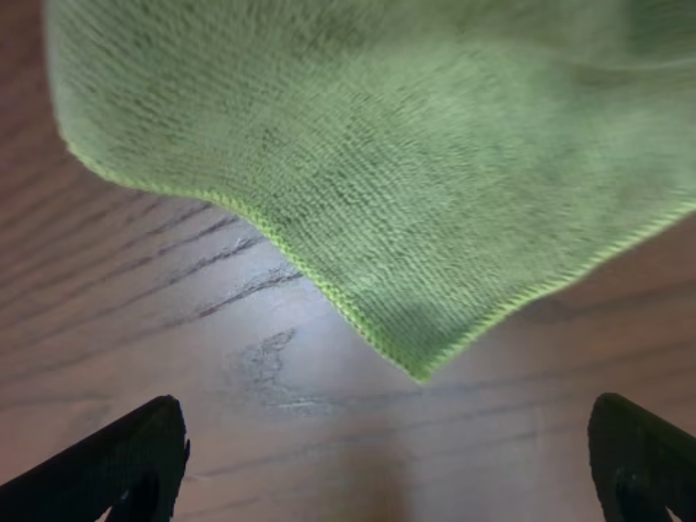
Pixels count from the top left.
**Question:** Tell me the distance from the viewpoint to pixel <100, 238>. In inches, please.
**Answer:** 5.3 in or so.

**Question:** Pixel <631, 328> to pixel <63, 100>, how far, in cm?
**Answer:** Looks like 15.8 cm.

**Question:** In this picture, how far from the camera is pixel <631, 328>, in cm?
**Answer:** The depth is 14.2 cm.

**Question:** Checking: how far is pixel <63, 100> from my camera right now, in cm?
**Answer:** Its depth is about 8.3 cm.

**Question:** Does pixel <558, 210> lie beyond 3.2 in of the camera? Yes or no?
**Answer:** Yes

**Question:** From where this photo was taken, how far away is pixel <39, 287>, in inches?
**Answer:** It's roughly 5.7 in from the lens.

